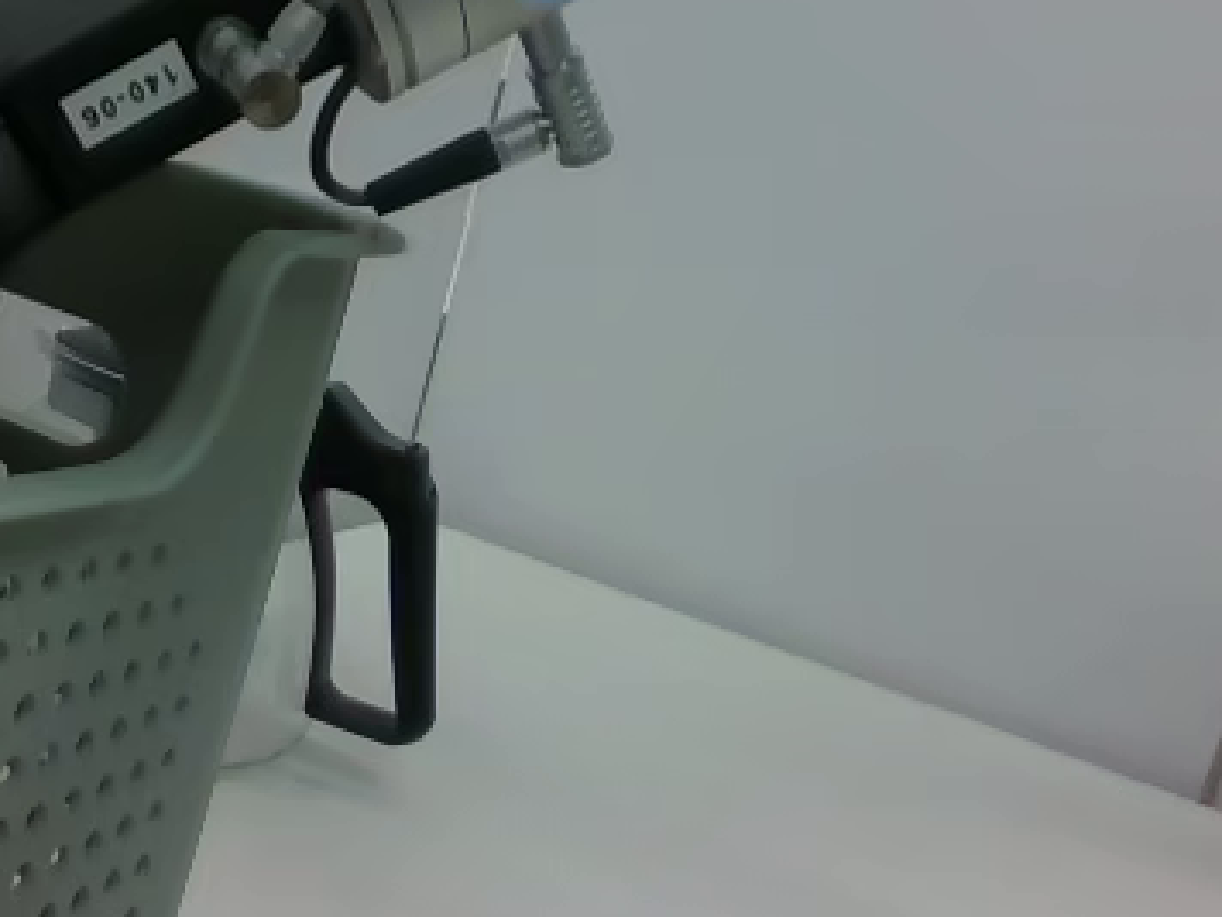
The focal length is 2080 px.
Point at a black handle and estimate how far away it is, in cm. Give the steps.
Position in the image: (358, 455)
Edge pixels: (370, 417), (370, 740)
Apparent size = 740 - 417 = 323 px
Actual size ~ 10.1 cm
Depth = focal length * actual size / apparent size = 2080 * 10.1 / 323 = 65.0 cm
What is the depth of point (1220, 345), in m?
0.86
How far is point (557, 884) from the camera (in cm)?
61.7
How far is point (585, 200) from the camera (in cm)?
98.2
